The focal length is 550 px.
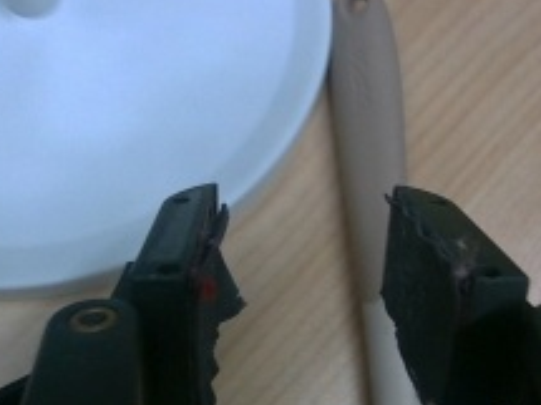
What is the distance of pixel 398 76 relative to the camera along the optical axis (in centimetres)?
19.1

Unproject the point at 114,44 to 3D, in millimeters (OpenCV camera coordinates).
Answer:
(-55, -55, 190)

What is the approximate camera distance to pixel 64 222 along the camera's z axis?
16.5 cm

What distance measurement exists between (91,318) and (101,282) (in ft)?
0.313

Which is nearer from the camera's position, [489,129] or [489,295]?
[489,295]

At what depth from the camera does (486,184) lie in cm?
19.5

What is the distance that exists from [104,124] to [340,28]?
89 millimetres

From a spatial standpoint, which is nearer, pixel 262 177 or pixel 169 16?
pixel 262 177

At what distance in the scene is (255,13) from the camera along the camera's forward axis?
0.200 m

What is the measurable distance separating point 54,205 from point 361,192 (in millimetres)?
97

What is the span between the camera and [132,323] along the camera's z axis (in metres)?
0.070

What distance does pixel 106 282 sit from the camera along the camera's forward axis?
0.164 metres

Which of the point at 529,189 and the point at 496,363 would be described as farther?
the point at 529,189

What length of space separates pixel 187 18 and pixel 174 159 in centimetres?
5.6

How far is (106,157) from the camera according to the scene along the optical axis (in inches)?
6.86

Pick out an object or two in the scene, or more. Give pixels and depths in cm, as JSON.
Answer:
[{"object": "beige plastic long-handled utensil", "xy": [376, 149], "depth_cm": 18.1}]

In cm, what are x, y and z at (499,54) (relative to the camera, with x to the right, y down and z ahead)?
(8.9, -5.8, 21.6)

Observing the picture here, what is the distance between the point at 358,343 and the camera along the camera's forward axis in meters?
0.171
